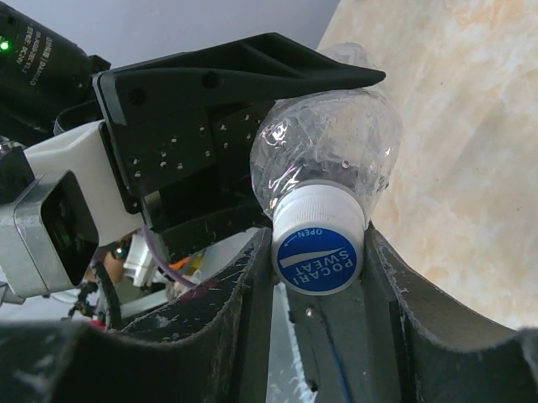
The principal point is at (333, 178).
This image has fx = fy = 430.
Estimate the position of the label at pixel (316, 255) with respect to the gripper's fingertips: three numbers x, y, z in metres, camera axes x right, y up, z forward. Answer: [-0.001, -0.003, -0.018]
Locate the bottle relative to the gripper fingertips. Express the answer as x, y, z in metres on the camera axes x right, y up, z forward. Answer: [0.002, 0.037, 0.022]
